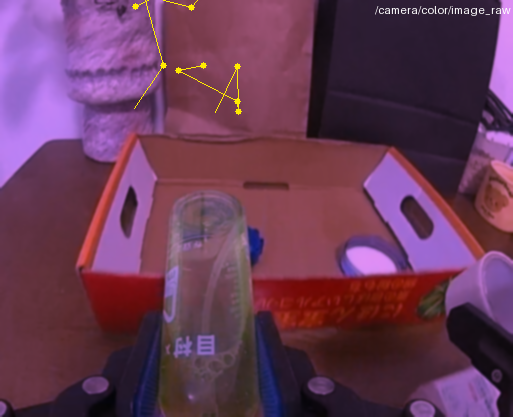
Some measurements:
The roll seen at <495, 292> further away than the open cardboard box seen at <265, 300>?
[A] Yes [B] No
B
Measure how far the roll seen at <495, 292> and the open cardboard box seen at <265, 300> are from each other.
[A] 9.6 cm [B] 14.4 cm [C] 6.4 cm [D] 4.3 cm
B
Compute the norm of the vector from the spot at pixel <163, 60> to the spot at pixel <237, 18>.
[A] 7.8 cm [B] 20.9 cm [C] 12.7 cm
C
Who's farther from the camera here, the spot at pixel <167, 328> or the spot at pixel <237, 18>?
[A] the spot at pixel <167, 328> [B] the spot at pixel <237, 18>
B
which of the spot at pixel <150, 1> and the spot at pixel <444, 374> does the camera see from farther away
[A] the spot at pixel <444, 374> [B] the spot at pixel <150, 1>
B
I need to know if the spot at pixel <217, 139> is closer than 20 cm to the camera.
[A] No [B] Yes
A
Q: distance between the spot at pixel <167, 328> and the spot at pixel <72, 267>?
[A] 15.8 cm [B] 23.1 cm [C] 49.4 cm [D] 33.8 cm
B
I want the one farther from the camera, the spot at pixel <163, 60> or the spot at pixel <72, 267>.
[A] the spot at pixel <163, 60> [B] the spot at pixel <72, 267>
A
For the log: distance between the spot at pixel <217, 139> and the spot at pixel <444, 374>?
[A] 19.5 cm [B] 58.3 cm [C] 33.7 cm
C
